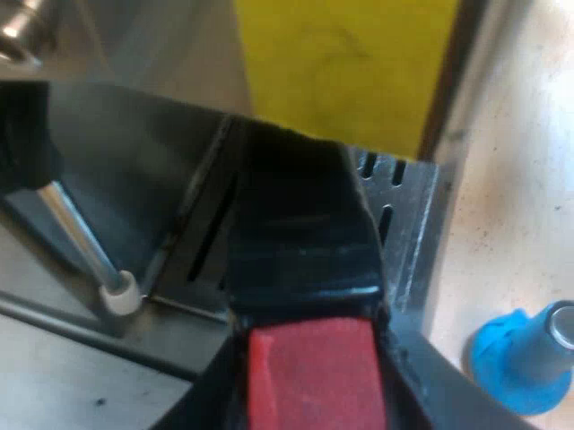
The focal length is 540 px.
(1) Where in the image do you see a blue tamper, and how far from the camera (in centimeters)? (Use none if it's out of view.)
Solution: (516, 358), 26.1 cm
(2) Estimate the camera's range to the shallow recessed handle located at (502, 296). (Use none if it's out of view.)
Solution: none
